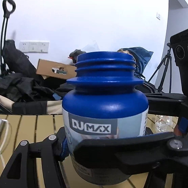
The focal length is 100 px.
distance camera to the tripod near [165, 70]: 92.3 cm
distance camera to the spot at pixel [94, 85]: 6.4 cm
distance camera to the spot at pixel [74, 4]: 59.7 cm
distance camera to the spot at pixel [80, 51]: 74.2 cm
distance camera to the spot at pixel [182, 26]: 78.2 cm
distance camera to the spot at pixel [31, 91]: 43.2 cm
